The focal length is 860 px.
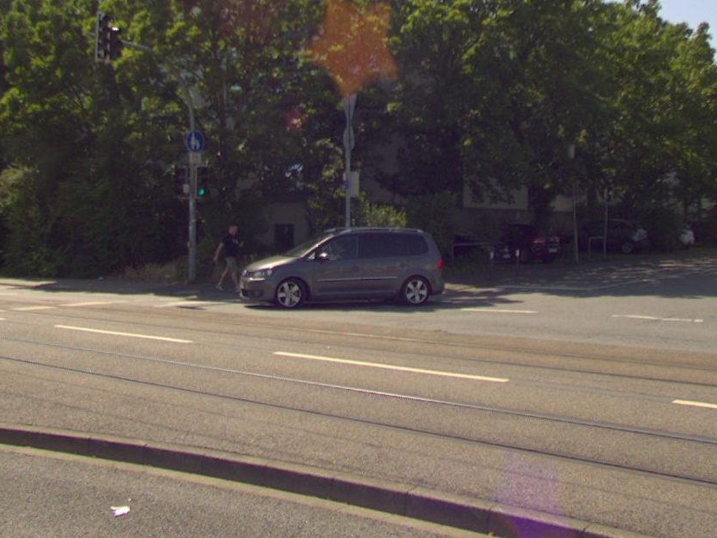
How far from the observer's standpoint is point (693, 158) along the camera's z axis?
3403 cm

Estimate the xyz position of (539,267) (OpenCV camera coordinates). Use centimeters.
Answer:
(667, -6, 3209)

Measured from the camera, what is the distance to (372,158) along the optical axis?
2718 cm

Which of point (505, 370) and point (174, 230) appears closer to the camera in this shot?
point (505, 370)

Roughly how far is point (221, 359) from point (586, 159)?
27.2 metres

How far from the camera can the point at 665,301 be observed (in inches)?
745

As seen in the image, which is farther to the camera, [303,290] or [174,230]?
[174,230]

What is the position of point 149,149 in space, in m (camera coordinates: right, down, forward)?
(-5.85, -3.25, 23.91)

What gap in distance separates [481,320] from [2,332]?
8.04m

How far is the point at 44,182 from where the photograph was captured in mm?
28994

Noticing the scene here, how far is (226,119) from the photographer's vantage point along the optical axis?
26.6m

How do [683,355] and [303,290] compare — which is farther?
[303,290]

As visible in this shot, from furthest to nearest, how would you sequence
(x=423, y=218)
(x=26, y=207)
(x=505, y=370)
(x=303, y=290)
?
(x=26, y=207) > (x=423, y=218) > (x=303, y=290) > (x=505, y=370)

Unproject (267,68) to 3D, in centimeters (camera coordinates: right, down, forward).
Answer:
(-288, -613, 2695)

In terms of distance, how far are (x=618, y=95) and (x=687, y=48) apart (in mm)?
5240

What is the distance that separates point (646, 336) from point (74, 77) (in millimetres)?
19735

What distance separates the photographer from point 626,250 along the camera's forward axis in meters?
40.2

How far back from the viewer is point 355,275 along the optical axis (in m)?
17.6

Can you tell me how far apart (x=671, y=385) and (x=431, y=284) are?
34.0 feet

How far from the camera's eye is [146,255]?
87.3ft

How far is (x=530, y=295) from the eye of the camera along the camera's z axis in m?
21.1

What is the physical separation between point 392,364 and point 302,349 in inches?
63.7

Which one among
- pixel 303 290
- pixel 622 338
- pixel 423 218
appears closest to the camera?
pixel 622 338
